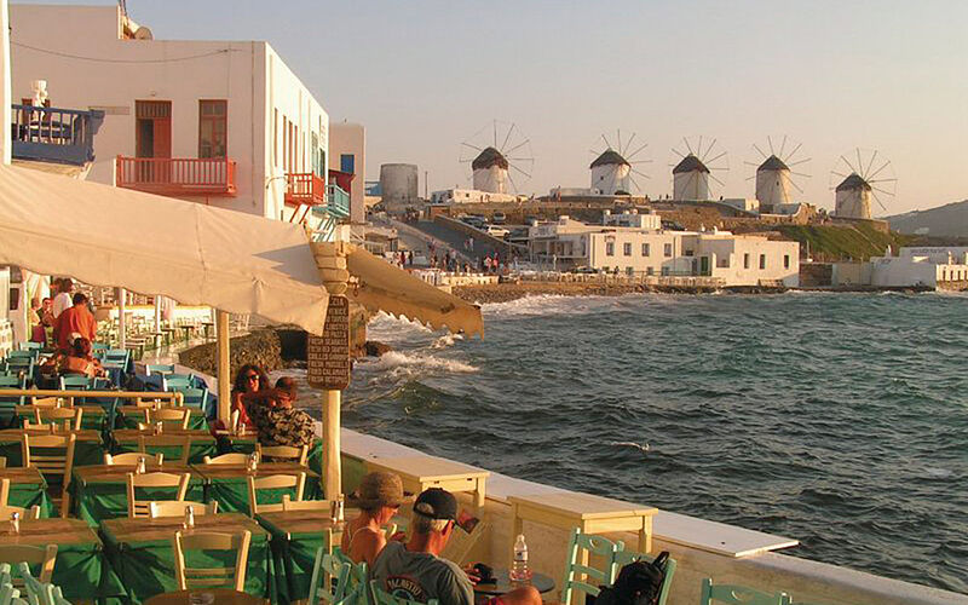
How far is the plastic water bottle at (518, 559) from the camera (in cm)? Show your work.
Endpoints: (520, 533), (520, 585)
Actual span: about 24.0 cm
Apparent span = 585 - 533 = 52 px
Focal length: about 1120 px
Distance = focal length * actual span / apparent span = 1120 * 24.0 / 52 = 516.9 cm
